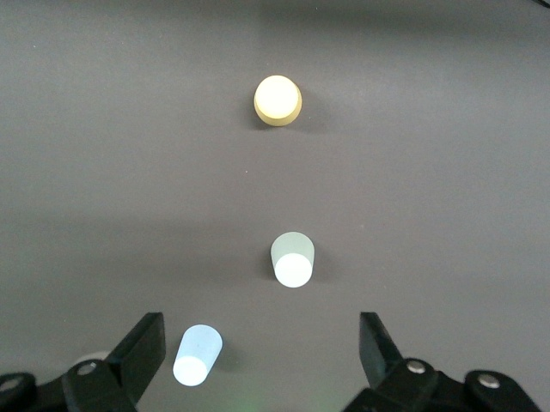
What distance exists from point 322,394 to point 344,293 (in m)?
0.219

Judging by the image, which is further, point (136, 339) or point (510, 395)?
point (136, 339)

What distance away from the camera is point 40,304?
2.028 feet

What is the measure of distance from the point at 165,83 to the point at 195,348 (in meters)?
0.443

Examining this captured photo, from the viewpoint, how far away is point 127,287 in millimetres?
607

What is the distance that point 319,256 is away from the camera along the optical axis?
0.585 meters

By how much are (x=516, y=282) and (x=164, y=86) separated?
0.693 metres

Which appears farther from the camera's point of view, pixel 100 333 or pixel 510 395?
pixel 100 333

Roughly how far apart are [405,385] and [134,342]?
0.094 metres

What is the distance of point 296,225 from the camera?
574mm

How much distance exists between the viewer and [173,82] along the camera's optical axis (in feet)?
1.731

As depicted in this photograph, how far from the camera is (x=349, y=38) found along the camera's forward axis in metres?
0.508

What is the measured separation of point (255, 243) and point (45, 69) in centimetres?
44.2

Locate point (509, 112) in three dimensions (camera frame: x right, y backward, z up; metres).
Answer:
(0.371, -0.527, 0.151)

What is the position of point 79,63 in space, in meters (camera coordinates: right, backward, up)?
(-0.315, -0.524, 0.230)

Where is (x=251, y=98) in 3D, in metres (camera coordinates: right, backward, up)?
(-0.041, -0.530, 0.174)

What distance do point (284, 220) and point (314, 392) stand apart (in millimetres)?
354

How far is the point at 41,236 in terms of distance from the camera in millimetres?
589

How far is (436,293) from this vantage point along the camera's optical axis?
0.595 m

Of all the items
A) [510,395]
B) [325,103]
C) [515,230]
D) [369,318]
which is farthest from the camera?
[515,230]

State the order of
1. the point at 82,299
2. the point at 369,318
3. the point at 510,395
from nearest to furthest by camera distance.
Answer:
1. the point at 510,395
2. the point at 369,318
3. the point at 82,299

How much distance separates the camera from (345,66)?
20.35 inches

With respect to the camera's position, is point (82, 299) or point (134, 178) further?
point (82, 299)
